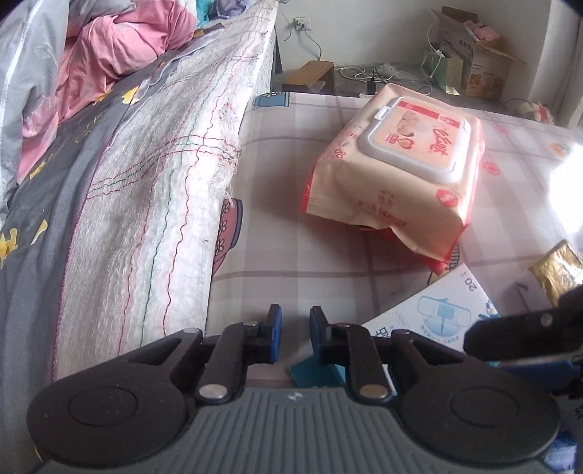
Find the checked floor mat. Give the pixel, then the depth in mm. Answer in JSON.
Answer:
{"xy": [291, 233], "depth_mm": 209}

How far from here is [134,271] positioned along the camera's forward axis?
141 millimetres

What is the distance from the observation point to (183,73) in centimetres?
37.5

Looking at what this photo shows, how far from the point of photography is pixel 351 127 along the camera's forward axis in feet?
0.65

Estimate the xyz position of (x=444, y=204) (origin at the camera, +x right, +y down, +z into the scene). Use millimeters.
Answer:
(94, -28, 152)

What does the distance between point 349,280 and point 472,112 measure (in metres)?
0.32

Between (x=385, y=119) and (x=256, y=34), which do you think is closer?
(x=385, y=119)

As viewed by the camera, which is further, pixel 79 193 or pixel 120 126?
pixel 120 126

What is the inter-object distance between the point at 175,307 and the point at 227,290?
0.05 metres

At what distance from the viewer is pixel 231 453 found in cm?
4.1

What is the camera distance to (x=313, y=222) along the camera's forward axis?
213 millimetres

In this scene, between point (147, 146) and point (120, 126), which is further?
point (120, 126)

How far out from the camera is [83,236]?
198 mm

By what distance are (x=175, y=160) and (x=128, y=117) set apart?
229 millimetres

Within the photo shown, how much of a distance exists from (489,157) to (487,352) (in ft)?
0.86

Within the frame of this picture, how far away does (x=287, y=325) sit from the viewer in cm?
17.4

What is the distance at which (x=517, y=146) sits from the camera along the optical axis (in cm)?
25.2

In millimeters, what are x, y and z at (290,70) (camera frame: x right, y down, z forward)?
(-31, -1113, 1433)
